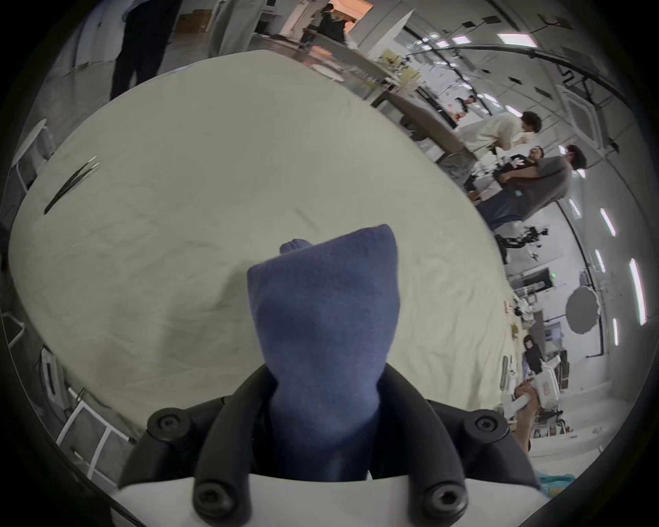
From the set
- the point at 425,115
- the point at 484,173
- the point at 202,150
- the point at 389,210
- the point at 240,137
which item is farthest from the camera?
the point at 484,173

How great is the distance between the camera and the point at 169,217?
0.180 meters

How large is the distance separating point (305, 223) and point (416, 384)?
0.346 m

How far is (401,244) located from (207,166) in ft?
1.264

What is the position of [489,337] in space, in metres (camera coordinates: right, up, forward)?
(0.620, -0.288, 0.551)

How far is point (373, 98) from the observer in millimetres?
1128

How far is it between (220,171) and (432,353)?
19.82 inches

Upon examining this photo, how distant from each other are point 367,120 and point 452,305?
0.691m

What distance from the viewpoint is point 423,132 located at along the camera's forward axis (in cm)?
93.7

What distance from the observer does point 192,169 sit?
0.211m

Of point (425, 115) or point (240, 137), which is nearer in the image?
point (240, 137)

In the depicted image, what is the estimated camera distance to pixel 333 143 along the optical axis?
40.2cm

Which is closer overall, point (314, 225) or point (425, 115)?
point (314, 225)

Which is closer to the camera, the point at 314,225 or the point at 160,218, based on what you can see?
the point at 160,218

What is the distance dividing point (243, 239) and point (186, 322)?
12.0 centimetres

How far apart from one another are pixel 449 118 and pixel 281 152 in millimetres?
2055

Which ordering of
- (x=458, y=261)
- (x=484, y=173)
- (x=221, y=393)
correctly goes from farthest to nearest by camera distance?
(x=484, y=173) > (x=458, y=261) > (x=221, y=393)

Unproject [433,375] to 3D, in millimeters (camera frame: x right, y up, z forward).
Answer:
(213, -232, 322)

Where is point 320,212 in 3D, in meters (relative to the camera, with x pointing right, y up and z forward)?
(-0.015, 0.082, 0.306)

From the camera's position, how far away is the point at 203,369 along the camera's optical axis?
0.154 m

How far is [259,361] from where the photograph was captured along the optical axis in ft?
0.620

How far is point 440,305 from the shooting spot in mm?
407

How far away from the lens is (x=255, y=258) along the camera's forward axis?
22.6 cm
